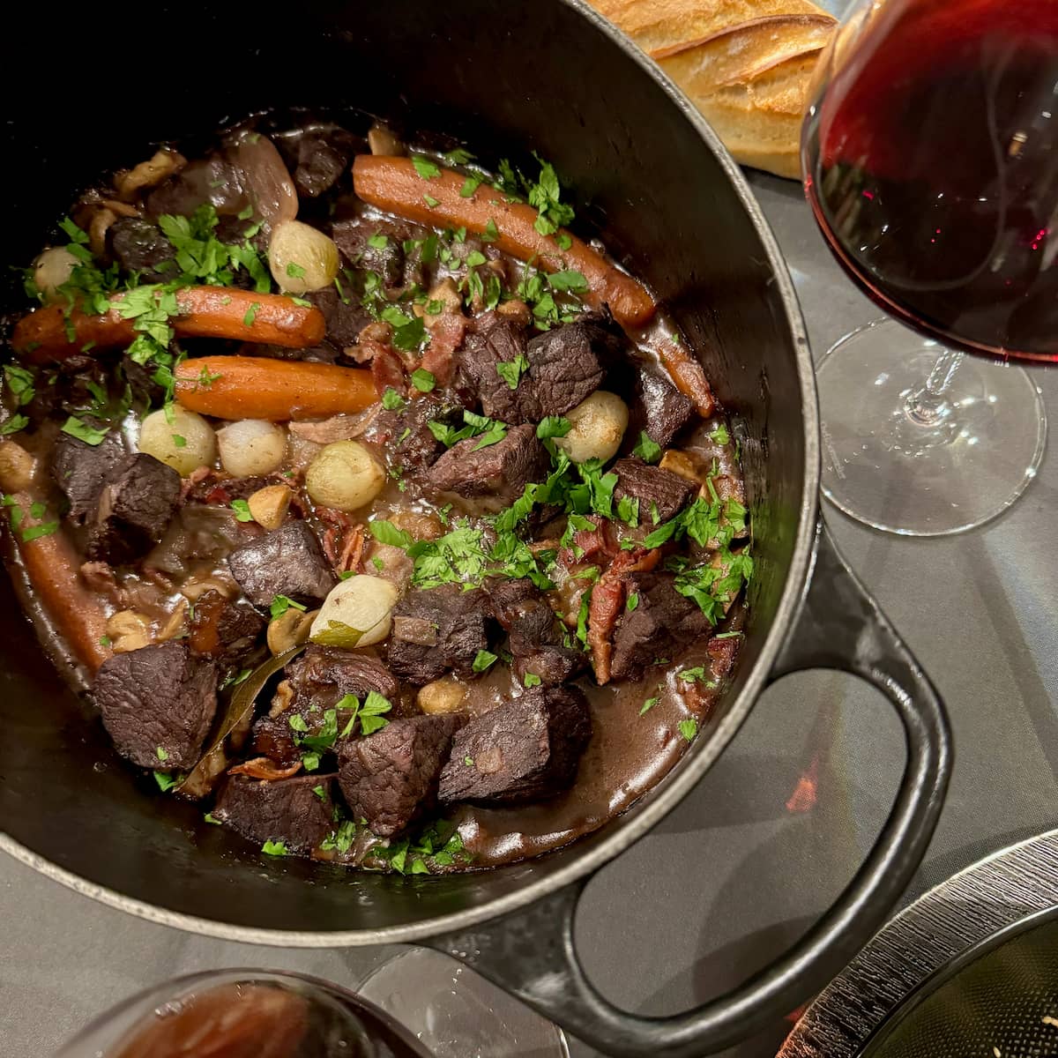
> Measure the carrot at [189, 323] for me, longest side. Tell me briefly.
Best guess, 0.100 meters.
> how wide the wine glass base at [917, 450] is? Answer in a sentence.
That'd be about 0.077 meters.
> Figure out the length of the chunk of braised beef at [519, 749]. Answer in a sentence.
I'd guess 0.049 meters.
